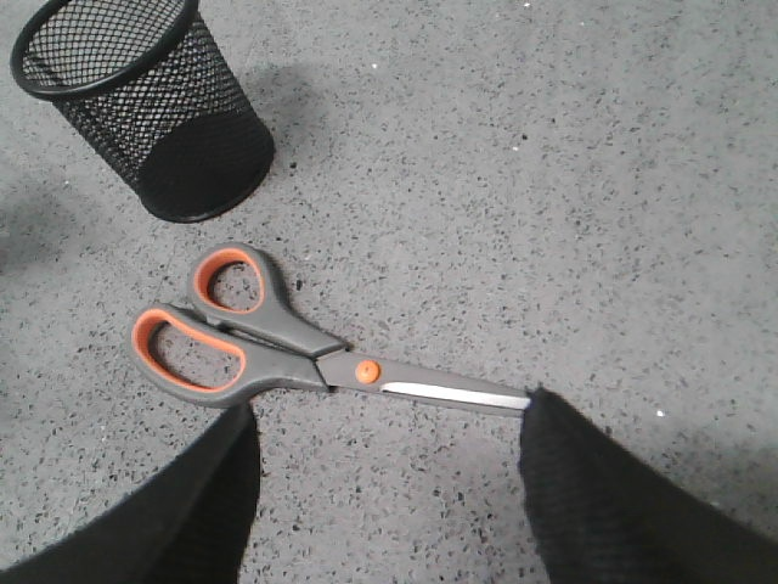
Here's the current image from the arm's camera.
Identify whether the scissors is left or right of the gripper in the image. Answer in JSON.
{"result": "left"}
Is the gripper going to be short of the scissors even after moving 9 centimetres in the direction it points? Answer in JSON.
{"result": true}
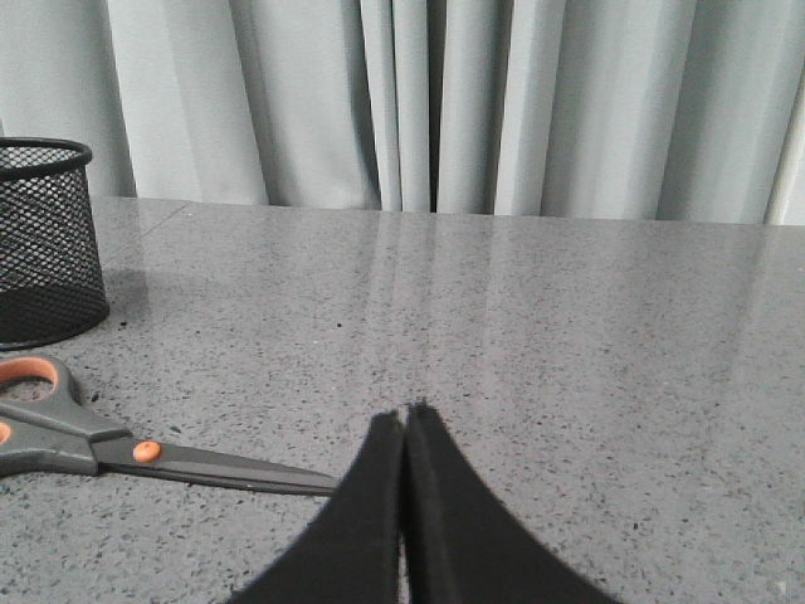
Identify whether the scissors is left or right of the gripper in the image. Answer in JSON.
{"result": "left"}
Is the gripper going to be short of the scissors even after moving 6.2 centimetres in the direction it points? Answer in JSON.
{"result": true}
